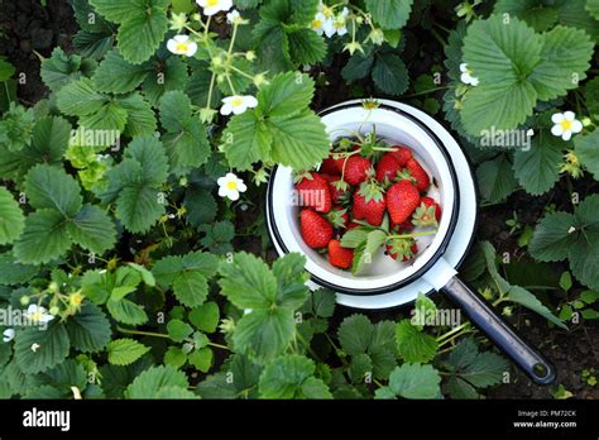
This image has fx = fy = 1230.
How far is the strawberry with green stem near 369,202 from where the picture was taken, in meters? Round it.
About 1.08 m.
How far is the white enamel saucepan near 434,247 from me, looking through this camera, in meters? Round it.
About 1.05 m.
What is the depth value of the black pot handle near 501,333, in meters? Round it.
About 1.01 m.
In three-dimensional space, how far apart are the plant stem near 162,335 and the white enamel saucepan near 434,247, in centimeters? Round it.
About 25 cm.
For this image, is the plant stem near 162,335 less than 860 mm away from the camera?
No.
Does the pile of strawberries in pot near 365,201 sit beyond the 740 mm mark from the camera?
Yes.
